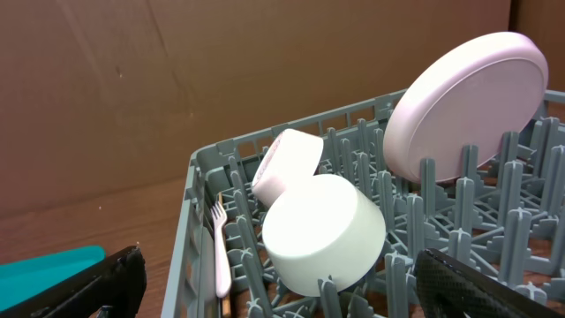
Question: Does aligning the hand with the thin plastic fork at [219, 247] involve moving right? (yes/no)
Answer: no

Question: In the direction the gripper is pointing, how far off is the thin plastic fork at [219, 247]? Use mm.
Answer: approximately 189 millimeters

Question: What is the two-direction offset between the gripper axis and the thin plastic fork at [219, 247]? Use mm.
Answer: left by 72 millimeters, then down by 164 millimeters

